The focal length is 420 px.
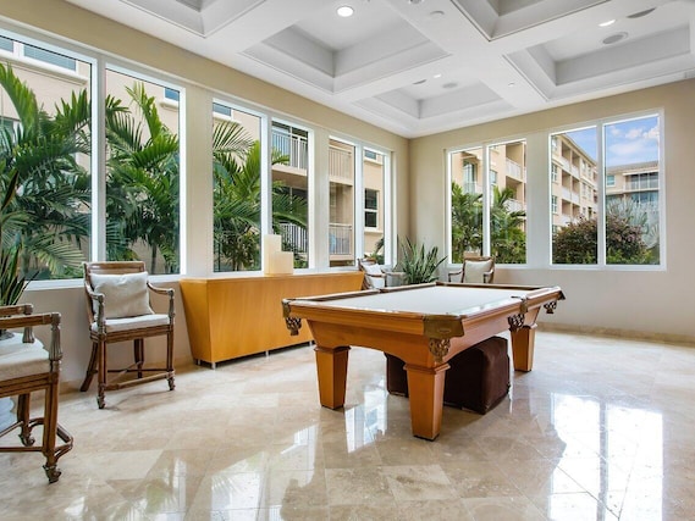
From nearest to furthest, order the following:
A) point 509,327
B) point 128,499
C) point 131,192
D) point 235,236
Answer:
1. point 128,499
2. point 509,327
3. point 131,192
4. point 235,236

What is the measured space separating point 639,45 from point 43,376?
655 cm

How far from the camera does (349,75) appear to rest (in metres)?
5.27

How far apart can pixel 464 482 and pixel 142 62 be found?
440 cm

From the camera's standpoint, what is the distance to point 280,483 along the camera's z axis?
6.73 feet

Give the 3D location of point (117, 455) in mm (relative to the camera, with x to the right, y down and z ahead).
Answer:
(-1286, 1094, 2327)

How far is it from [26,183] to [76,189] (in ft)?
1.21

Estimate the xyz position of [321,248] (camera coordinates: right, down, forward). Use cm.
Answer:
(-37, -18, 600)

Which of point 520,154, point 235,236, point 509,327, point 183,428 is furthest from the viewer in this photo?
point 520,154

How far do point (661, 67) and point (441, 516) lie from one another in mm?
5687

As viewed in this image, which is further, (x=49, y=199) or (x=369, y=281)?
(x=369, y=281)

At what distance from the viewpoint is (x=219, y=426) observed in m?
2.75

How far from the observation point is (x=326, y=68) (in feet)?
17.3

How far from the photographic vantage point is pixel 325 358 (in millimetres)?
3012

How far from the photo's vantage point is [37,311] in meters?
3.34

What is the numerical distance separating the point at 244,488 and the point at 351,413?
1.11 metres

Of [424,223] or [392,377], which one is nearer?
[392,377]

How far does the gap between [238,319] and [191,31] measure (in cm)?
284

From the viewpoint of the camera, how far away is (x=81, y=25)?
142 inches

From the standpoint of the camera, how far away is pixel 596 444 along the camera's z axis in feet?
8.14

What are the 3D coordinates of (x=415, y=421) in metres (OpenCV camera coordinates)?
(0.42, 0.99, 2.57)

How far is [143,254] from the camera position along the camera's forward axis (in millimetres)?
4262

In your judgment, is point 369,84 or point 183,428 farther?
point 369,84
